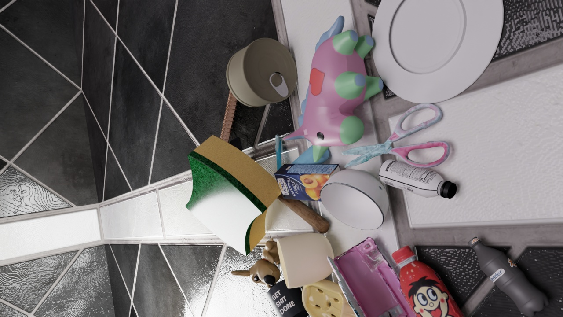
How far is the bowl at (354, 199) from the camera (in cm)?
67.4
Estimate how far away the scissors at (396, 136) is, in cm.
62.4
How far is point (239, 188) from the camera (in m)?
0.861
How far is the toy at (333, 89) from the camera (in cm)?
69.0
